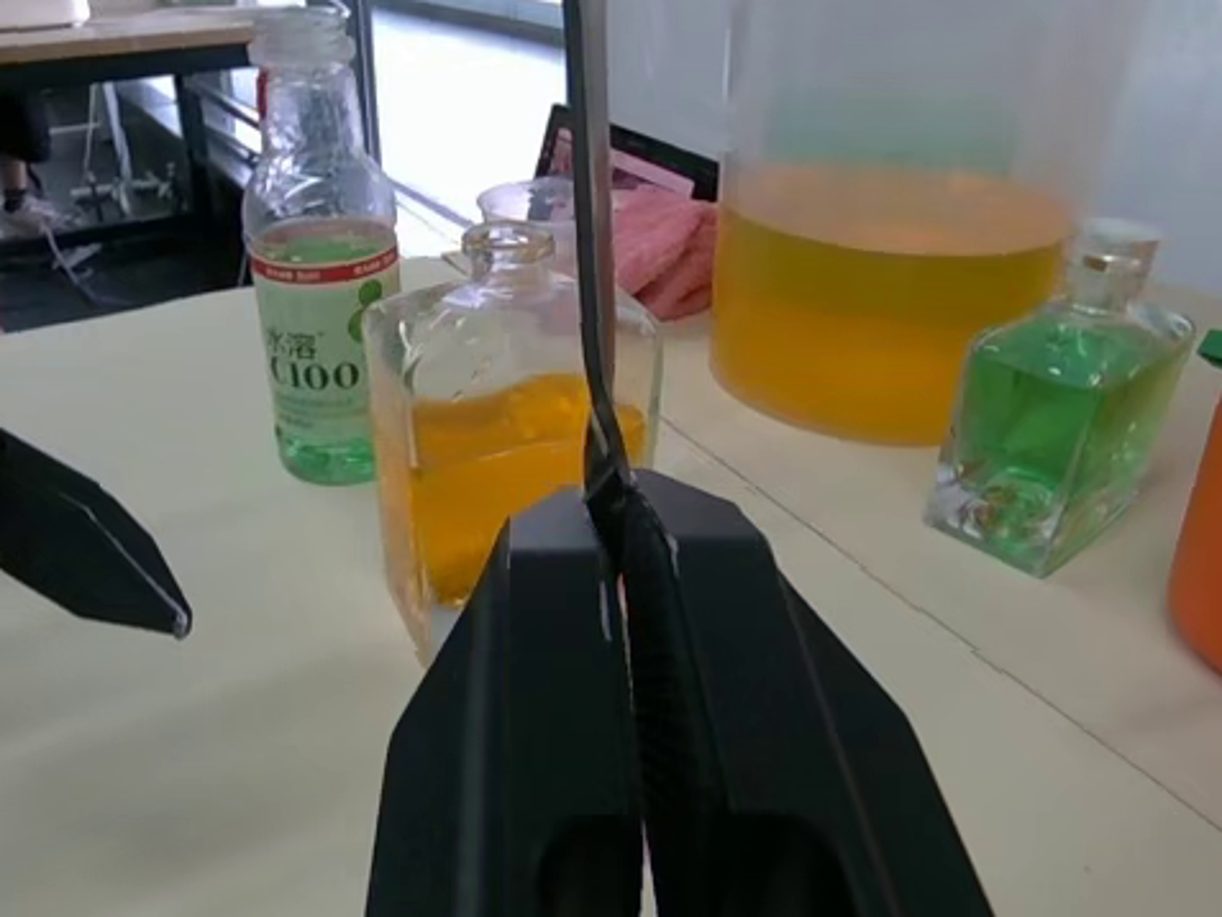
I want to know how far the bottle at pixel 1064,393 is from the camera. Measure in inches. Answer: 14.6
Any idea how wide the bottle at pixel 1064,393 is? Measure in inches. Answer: 3.3
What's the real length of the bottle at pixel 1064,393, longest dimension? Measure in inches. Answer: 5.5
